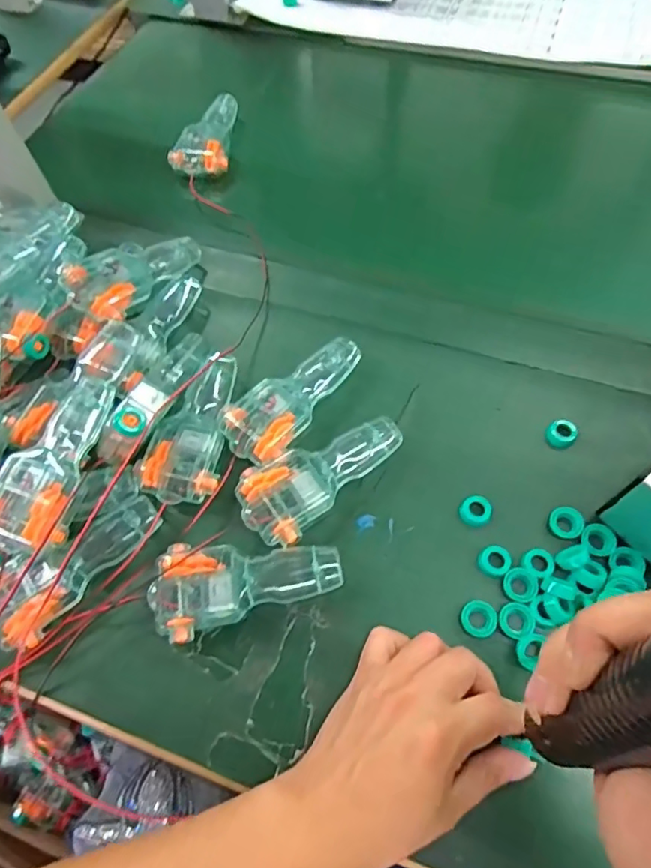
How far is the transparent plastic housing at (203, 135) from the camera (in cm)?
58.7
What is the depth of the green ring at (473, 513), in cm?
38.5
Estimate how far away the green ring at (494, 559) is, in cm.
36.8
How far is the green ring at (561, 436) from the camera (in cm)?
40.8
